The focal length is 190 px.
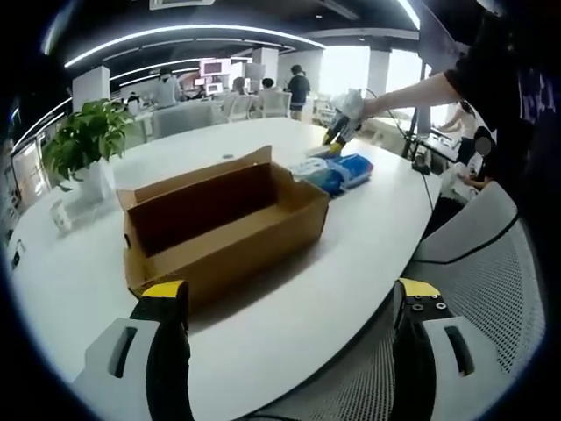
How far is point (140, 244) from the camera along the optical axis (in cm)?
23.2

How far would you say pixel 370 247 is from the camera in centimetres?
30.7

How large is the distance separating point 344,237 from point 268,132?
2.432 feet

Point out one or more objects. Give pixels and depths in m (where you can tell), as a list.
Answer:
- white table (351, 264): 0.277 m
- brown cardboard shoe box (223, 224): 0.333 m
- mesh chair (491, 289)
- potted plant (83, 140)

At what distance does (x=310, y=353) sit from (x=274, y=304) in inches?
3.24

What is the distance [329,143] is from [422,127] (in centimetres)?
70.7

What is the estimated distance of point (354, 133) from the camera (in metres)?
0.46

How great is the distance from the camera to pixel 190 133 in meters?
0.89

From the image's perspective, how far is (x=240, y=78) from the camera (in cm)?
215.0

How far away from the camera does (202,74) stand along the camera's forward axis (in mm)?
2446

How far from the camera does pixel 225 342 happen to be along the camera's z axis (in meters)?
0.17

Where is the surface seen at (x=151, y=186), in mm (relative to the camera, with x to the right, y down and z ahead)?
(-318, -40, 344)

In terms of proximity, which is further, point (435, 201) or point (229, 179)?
point (435, 201)

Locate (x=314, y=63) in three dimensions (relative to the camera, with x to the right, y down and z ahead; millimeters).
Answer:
(838, -4528, 4724)

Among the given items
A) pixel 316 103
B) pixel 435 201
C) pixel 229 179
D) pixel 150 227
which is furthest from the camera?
pixel 316 103

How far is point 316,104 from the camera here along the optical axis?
13.751 ft

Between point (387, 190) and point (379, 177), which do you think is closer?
point (387, 190)

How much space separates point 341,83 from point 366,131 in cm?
202.5
